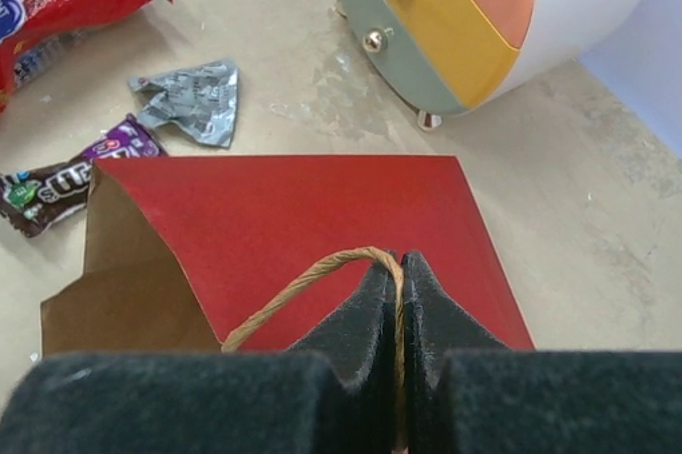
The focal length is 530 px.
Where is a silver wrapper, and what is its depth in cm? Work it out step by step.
Position in the image: (197, 98)
Opposite edges: (139, 121), (236, 101)
Apparent size = sqrt((236 - 139)^2 + (121 - 101)^2) = 99 px
Real size: about 8.2 cm
Depth = focal length * real size / apparent size = 530 * 8.2 / 99 = 43.9 cm
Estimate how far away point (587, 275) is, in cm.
53.0
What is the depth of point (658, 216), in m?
0.59
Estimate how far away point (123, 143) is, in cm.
41.9
